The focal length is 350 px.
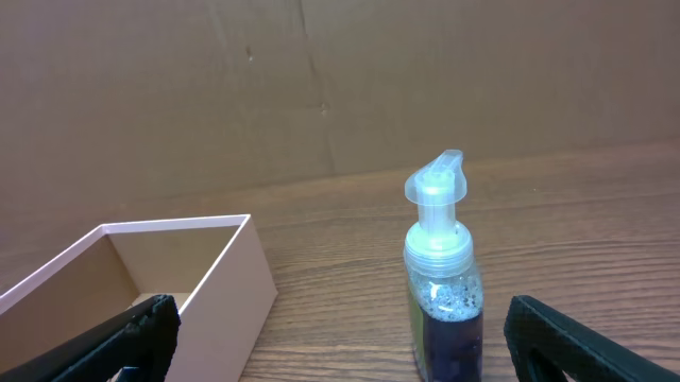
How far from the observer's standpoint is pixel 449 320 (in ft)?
0.654

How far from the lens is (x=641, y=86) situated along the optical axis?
517 mm

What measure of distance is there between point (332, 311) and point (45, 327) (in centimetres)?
26.6

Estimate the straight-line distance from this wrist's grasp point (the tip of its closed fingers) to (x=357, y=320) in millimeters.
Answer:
254

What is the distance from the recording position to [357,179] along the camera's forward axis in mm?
613

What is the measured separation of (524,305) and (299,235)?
41.5 cm

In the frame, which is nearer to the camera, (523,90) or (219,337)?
(219,337)

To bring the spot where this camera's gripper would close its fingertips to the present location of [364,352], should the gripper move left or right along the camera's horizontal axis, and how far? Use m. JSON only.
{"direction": "right", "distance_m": 0.024}

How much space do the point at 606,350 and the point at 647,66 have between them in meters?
0.638

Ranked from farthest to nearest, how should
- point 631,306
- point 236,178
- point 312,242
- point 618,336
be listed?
point 236,178 > point 312,242 > point 631,306 > point 618,336

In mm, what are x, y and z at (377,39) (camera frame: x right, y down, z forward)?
(63, -231, 528)

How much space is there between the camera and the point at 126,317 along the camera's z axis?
7.7 cm

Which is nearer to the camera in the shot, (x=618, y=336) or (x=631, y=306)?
(x=618, y=336)

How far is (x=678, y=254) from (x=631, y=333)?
0.129m

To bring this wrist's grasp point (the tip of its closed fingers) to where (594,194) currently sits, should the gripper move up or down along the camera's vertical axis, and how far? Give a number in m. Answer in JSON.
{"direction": "up", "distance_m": 0.028}

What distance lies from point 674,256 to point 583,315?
13.0 centimetres

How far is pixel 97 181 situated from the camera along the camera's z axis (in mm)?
707

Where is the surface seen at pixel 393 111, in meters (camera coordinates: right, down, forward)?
(0.095, -0.130, 0.575)

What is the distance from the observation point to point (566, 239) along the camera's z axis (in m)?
0.379

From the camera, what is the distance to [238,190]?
0.670m

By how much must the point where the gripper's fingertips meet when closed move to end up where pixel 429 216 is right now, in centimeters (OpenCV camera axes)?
(5.4, -1.9, 10.7)

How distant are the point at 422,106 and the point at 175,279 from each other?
440 millimetres

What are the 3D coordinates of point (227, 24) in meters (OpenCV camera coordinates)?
(-0.172, -0.261, 0.541)

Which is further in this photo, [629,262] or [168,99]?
[168,99]

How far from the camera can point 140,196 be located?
71.1 centimetres

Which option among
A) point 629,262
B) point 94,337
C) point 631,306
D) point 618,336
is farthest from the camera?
point 629,262

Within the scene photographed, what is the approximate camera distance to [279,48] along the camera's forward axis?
54.9cm
